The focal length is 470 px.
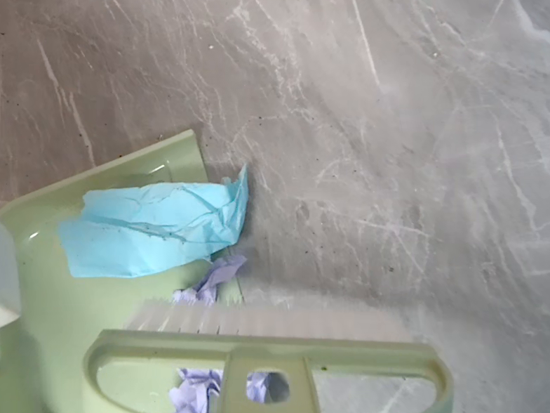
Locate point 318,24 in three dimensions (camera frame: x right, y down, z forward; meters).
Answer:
(0.022, -0.089, 0.243)

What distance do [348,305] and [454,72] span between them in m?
0.117

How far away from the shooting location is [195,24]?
0.831 ft

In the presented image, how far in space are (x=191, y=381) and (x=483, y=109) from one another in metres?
0.179

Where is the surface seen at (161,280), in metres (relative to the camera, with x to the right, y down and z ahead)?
(-0.055, 0.032, 0.229)

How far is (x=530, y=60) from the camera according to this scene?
0.224 m

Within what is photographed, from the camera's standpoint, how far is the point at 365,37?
23.8cm

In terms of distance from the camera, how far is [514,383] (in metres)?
0.200

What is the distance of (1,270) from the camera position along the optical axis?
0.473 feet

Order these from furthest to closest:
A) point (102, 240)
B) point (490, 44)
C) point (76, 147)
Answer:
point (76, 147), point (490, 44), point (102, 240)

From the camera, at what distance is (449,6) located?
9.24 inches

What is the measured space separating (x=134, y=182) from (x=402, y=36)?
0.152 m

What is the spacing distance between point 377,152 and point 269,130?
0.054 m

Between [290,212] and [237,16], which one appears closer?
[290,212]

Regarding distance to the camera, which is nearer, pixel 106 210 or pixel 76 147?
pixel 106 210

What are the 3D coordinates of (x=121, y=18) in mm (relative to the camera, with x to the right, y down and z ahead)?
(-86, -100, 260)

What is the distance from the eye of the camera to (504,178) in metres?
0.216

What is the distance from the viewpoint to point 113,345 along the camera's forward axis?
0.430 feet

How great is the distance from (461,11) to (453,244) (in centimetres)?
11.0

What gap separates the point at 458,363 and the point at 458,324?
1.5 cm

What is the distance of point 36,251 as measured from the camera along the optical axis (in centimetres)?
24.1

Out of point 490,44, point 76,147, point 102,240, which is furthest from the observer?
point 76,147

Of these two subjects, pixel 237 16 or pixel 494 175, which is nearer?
pixel 494 175
